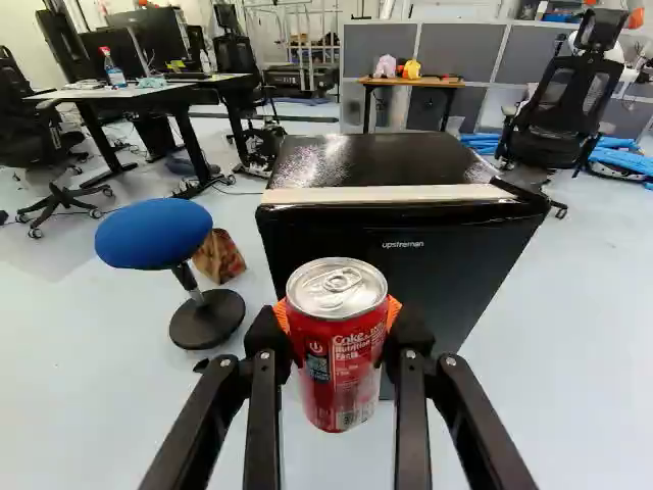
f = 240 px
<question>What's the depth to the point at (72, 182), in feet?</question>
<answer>7.9 feet.</answer>
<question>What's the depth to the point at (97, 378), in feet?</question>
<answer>3.2 feet.</answer>
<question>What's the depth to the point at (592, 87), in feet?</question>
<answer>4.2 feet.</answer>
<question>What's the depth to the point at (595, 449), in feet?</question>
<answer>2.5 feet.</answer>
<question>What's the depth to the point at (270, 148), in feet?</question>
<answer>7.6 feet.</answer>
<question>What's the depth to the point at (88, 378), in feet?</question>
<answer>3.2 feet.</answer>
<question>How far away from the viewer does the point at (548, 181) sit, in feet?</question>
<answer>7.5 feet.</answer>
